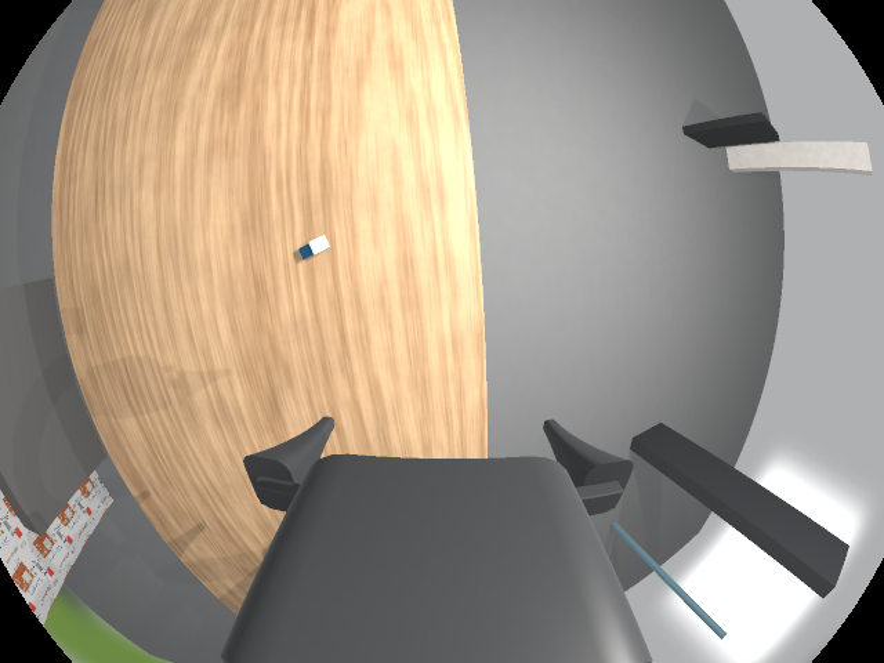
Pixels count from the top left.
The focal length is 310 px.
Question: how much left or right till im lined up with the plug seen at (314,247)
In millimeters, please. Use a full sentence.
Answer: The left-right offset of the plug seen at (314,247) with respect to the end effector is 122 millimeters to the left.

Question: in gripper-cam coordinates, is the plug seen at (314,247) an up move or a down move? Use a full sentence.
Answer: To aim directly at the plug seen at (314,247), the end effector must shift, in its own camera frame, up.

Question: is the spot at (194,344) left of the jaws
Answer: Yes.

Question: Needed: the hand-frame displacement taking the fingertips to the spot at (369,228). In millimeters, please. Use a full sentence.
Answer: Expressed in the hand's own frame, the displacement to the spot at (369,228) is 71 millimeters to the left, 94 millimeters up and 198 millimeters forward.

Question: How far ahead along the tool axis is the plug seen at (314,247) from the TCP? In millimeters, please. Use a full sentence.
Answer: The forward offset of the plug seen at (314,247) from the gripper's fingertips along the gripper's axis is 174 millimeters.

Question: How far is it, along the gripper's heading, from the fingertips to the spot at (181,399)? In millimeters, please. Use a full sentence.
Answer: The approach-axis offset between the TCP and the spot at (181,399) is 127 millimeters.

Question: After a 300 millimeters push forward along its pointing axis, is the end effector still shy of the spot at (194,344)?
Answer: No.

